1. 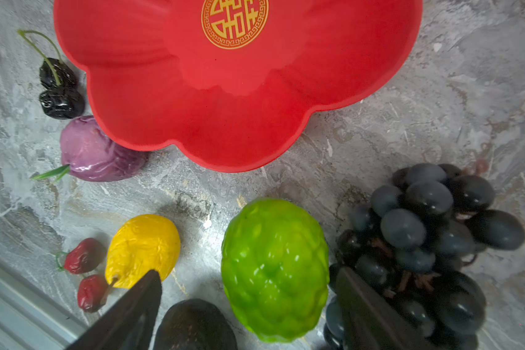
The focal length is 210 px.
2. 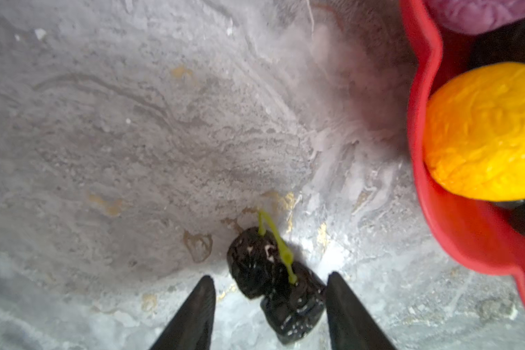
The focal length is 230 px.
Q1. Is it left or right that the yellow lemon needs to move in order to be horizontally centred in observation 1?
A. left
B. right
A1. B

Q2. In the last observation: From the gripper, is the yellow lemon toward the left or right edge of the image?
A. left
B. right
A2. B

